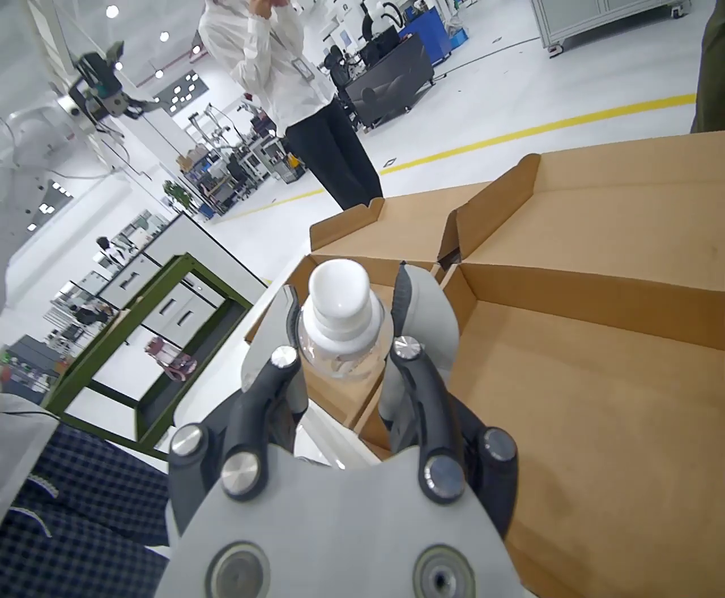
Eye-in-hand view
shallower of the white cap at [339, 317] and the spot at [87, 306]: the white cap at [339, 317]
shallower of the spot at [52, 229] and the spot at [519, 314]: the spot at [519, 314]
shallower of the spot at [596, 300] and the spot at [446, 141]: the spot at [596, 300]
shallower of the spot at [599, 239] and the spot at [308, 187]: the spot at [599, 239]
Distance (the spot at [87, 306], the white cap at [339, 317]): 654 cm
